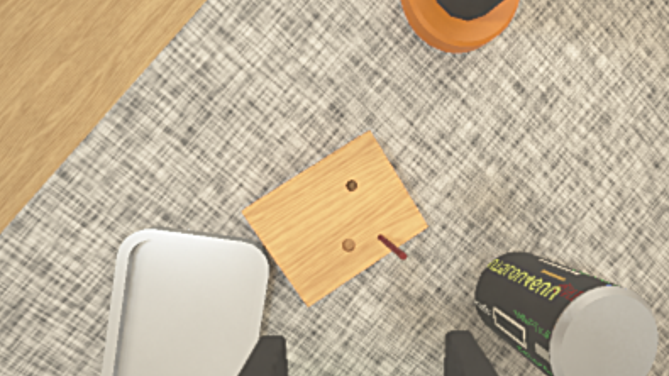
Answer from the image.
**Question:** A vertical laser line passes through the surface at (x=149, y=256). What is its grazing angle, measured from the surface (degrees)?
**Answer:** 90

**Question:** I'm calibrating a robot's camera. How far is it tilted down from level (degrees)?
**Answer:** 84

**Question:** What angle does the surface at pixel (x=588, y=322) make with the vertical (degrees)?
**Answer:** 90

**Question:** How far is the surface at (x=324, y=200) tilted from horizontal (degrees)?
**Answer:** 0

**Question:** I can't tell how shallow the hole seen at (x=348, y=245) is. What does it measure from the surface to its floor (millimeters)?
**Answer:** 7

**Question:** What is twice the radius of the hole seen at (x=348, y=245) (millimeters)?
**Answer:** 9

